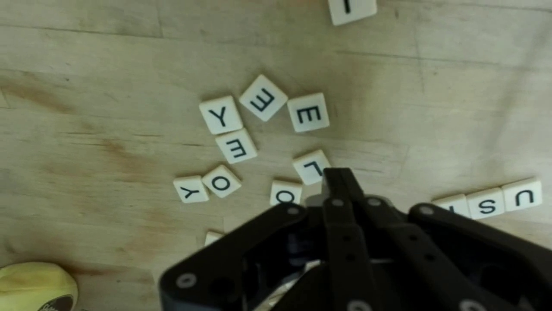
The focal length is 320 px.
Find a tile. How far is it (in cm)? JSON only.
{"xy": [219, 111], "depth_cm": 16.7}
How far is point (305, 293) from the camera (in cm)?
8.3
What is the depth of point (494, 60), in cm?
14.4
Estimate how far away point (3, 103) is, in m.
0.182
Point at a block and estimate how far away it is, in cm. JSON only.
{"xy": [263, 98], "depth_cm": 16.1}
